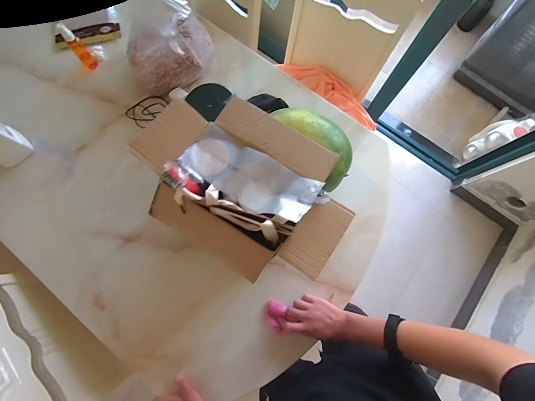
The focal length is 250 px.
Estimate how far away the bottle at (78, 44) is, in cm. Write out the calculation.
Opposite edges: (56, 23), (95, 68)
Physical size ≈ 16.4 cm
Size in pixels = √((95 − 56)² + (68 − 23)²) = 60 px
Distance = focal length × physical size ÷ size in pixels = 250 × 16.4 ÷ 60 = 68.3 cm
